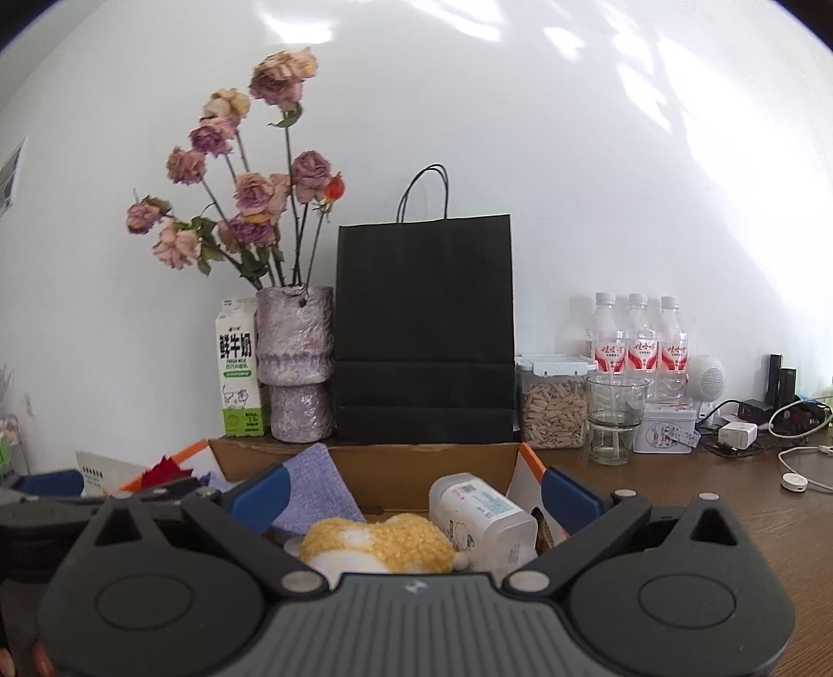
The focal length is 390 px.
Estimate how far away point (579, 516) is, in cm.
9.9
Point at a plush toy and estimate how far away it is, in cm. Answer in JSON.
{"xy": [406, 543], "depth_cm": 22.8}
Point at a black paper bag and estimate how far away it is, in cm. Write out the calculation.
Pixel: (423, 295)
Edges: (335, 305), (512, 303)
Size in pixels = √((512 - 335)² + (305 - 303)²) = 177 px
Physical size ≈ 24.8 cm
Distance from the camera = focal length × physical size / size in pixels = 390 × 24.8 / 177 = 54.6 cm
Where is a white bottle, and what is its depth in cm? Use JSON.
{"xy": [605, 332], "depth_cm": 55.2}
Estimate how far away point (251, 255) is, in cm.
55.3
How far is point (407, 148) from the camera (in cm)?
59.1
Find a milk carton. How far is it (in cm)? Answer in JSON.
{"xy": [244, 417], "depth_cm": 61.1}
